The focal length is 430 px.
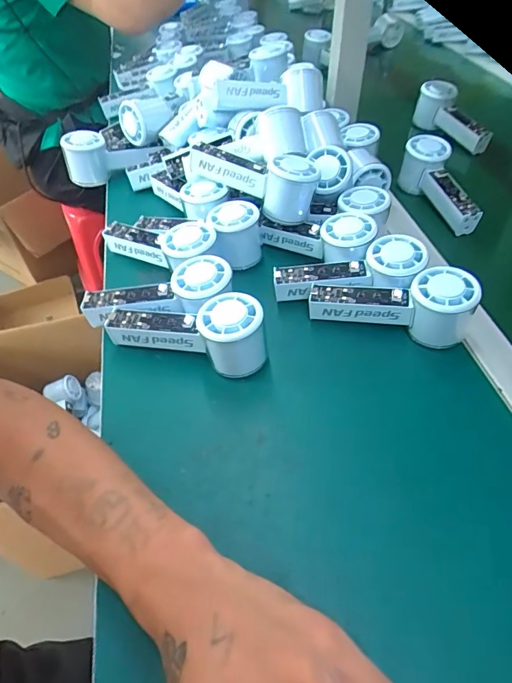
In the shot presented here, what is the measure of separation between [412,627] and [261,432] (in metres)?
0.169

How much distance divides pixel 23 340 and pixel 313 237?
70.9 cm

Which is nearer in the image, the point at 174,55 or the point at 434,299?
the point at 434,299

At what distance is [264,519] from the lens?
0.314 meters

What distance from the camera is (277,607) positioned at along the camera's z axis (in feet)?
0.721

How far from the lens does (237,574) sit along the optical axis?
9.48 inches

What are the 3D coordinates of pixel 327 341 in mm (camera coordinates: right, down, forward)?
(72, 0, 428)

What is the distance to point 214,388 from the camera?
1.299ft

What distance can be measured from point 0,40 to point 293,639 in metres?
1.158

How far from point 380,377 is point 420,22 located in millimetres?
966

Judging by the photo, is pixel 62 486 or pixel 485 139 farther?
pixel 485 139

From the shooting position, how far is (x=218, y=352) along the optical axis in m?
0.369

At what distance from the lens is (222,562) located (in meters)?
0.246

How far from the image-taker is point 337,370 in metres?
0.406

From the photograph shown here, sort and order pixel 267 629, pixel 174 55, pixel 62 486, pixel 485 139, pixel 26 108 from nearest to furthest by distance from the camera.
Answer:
pixel 267 629
pixel 62 486
pixel 485 139
pixel 174 55
pixel 26 108

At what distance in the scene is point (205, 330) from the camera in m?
0.362

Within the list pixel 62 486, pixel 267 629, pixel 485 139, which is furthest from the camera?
pixel 485 139

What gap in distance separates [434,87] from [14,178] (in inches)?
45.04

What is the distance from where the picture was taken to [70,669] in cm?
39.6

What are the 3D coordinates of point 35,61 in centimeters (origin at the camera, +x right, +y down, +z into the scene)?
(-46.2, -58.5, 89.3)

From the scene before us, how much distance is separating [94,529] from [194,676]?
0.104 metres

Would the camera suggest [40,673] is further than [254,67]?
No

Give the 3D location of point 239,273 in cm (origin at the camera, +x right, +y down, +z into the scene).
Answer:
(-2.0, -8.0, 50.0)
